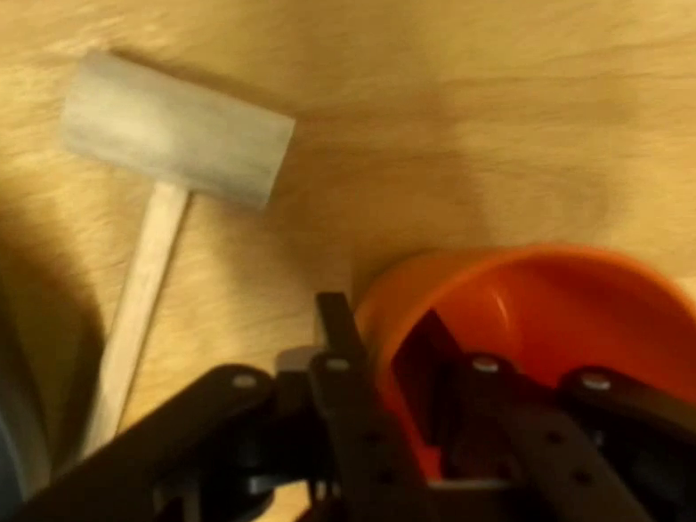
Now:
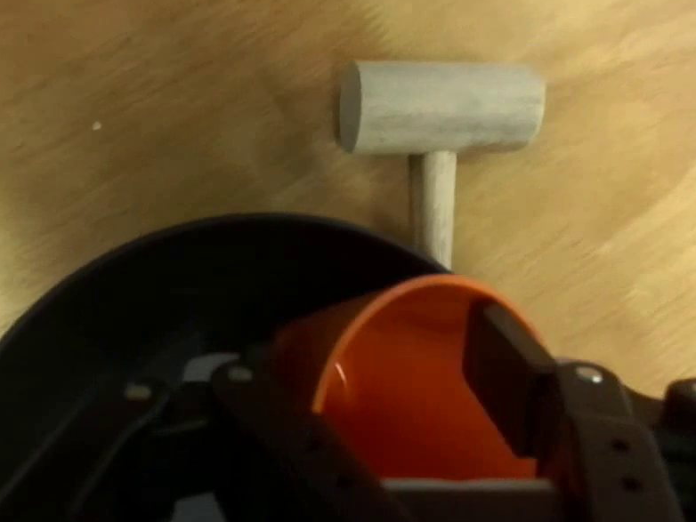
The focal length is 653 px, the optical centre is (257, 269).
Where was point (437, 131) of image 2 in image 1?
[149, 163]
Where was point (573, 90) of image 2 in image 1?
[373, 161]
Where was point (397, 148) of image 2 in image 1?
[114, 162]
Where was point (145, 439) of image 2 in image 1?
on the gripper
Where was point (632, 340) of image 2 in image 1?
hidden
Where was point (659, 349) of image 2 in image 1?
hidden
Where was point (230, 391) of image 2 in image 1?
on the gripper
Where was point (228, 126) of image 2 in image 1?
out of view
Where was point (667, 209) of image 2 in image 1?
hidden
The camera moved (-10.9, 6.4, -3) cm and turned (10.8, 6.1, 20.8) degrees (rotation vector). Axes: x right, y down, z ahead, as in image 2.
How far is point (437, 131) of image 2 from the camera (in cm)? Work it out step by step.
In image 1: (149, 163)
Lens distortion: small
Corrected for the turn = (149, 163) rotated by (-10.8, -6.1, -20.8) degrees = (69, 342)
Parallax in x = 69 - 437 = -368 px
Pixels from centre = 69 - 257 = -188 px
Depth = (focal length * move right - pixels from centre * move ahead) / parallax = (653 * (-10.9) - (-188) * (-3)) / (-368) = (-7117.7 - 564) / (-368) = -7681.7 / (-368) = 20.9 cm
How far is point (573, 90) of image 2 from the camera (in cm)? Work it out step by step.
In image 1: (373, 161)
Lens distortion: small
Corrected for the turn = (373, 161) rotated by (-10.8, -6.1, -20.8) degrees = (280, 262)
Parallax in x = 280 - 573 = -293 px
Pixels from centre = 280 - 257 = 23 px
Depth = (focal length * move right - pixels from centre * move ahead) / parallax = (653 * (-10.9) - 23 * (-3)) / (-293) = (-7117.7 - (-69)) / (-293) = -7048.7 / (-293) = 24.1 cm
